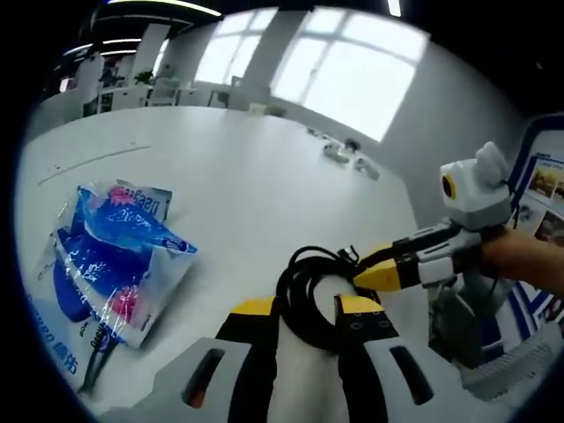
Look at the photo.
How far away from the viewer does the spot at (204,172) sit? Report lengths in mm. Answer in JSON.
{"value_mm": 272}
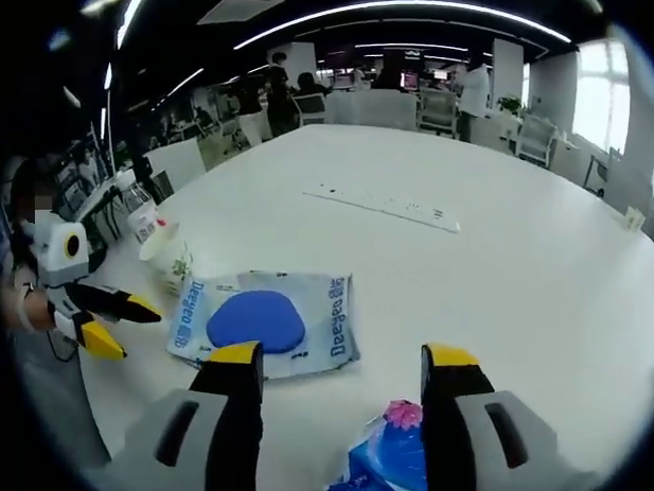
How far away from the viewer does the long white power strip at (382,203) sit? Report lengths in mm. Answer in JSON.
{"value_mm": 370}
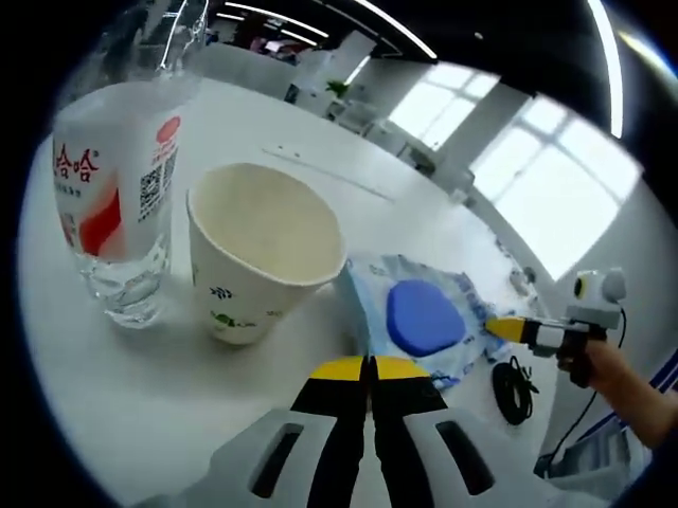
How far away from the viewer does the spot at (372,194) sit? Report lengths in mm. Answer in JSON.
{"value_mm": 417}
